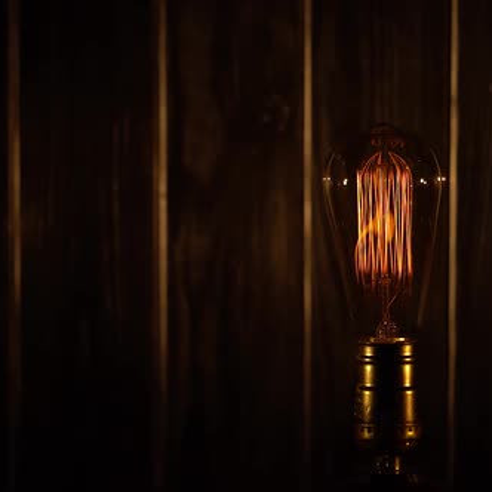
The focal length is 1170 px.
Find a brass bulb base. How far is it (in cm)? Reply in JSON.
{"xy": [387, 405], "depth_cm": 59.5}
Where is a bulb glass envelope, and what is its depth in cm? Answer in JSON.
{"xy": [384, 225], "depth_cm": 61.9}
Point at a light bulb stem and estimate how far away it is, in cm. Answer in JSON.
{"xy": [386, 319], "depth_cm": 63.0}
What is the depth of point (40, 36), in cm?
69.4
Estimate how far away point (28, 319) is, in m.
0.70
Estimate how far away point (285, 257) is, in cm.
69.1
